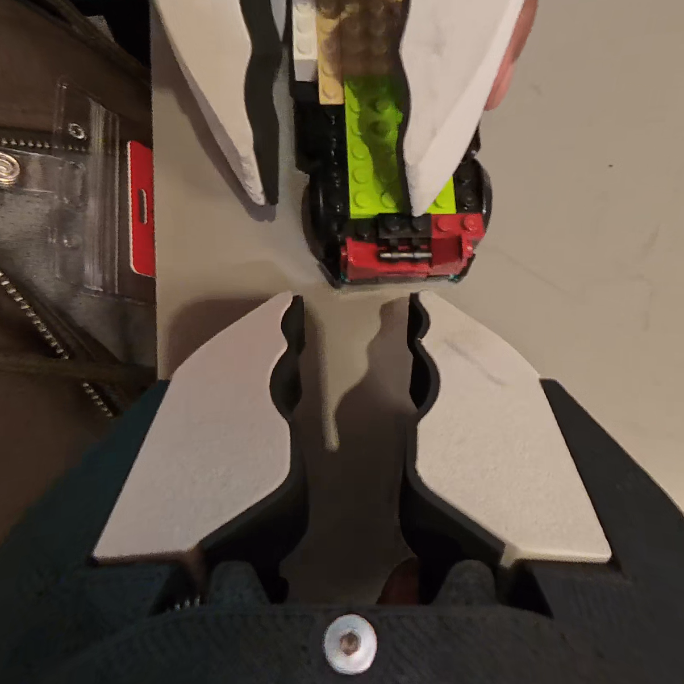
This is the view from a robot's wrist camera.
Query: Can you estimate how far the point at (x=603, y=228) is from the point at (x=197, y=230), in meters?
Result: Approx. 0.145 meters.
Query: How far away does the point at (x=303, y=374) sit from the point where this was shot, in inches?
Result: Approx. 5.9 inches.
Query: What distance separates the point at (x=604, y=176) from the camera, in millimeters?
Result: Approx. 164 millimeters.
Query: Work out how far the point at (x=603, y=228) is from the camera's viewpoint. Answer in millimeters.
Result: Approx. 160 millimeters.
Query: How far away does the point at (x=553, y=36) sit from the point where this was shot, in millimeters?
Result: Approx. 176 millimeters.
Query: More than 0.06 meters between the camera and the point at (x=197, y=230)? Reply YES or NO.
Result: YES.
